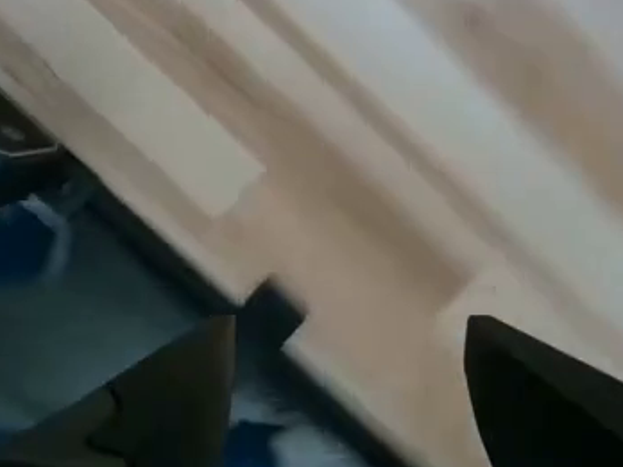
How far is pixel (40,358) from me, looking through this camera?
[A] 100.2 centimeters [B] 26.7 centimeters [C] 51.7 centimeters [D] 193.9 centimeters
B
How far away from the viewer does pixel (179,441) sit?
[A] 0.7 centimeters [B] 1.5 centimeters [C] 3.4 centimeters [D] 7.3 centimeters
D
Give me the range from the camera to pixel (305,271).
[A] 47.9 centimeters [B] 25.9 centimeters
B
Please tell me the depth of pixel (366,131) as seen from the camera.
[A] 50.8 centimeters [B] 12.2 centimeters [C] 103.6 centimeters [D] 24.9 centimeters
D
